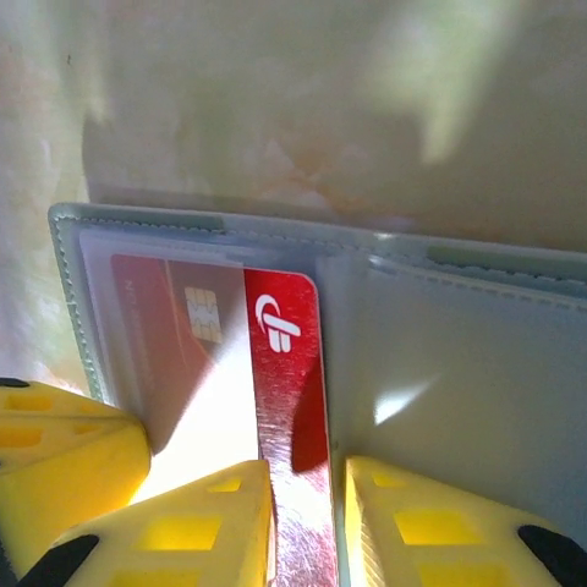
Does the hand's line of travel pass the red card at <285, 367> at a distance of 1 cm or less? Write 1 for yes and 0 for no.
0

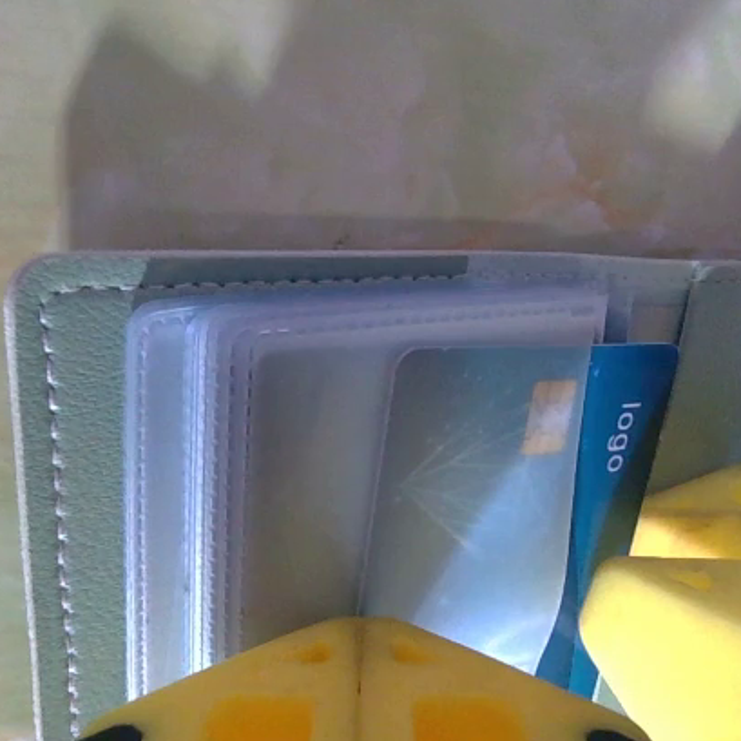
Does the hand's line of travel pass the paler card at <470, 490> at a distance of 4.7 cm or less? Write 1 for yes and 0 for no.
1

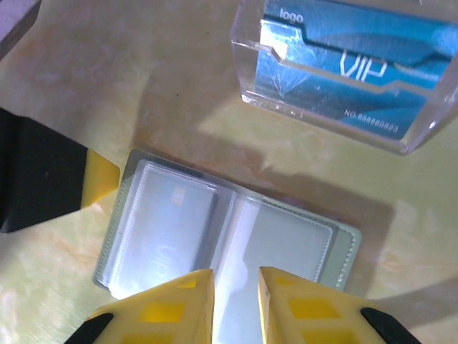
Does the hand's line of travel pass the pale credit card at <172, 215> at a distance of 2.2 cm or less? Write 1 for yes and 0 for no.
0

